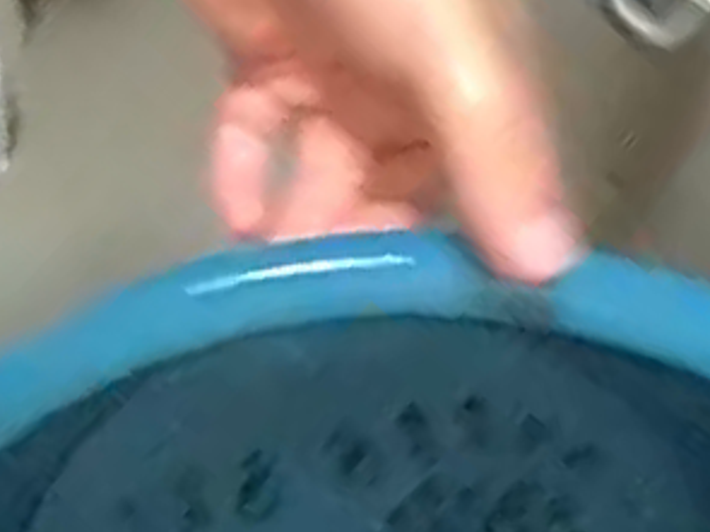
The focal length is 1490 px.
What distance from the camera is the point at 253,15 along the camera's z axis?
13.85 inches

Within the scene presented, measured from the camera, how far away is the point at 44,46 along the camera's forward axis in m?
1.417

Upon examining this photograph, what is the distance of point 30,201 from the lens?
4.695 feet

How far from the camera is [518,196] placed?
308 mm

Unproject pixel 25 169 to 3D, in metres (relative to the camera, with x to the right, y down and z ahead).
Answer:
(-0.320, -0.093, 1.425)

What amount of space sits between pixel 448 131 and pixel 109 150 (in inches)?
45.28

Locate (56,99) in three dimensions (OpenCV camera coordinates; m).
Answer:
(-0.290, -0.162, 1.431)

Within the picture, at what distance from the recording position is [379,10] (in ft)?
1.041

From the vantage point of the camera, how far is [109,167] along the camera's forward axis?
4.693 feet

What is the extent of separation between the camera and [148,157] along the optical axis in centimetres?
142.9

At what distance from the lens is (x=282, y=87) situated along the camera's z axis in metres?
0.369

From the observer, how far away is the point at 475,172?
12.17 inches

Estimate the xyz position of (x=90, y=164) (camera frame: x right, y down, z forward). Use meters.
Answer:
(-0.256, -0.098, 1.427)
